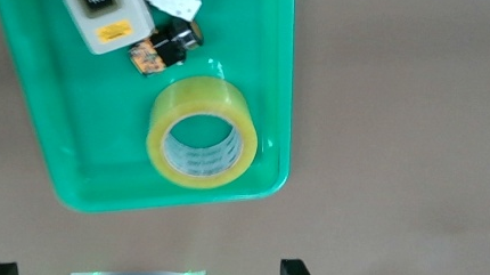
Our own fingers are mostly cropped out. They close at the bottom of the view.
**Question:** What's the planar correction from the current tool axis to the green tray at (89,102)? Answer in a sentence.
**Answer:** Go 8.7 cm left and 3.5 cm up.

**Question:** Identify whether the tape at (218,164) is left or right of the gripper in the image. Tell me briefly.
**Answer:** From what I can see, right.

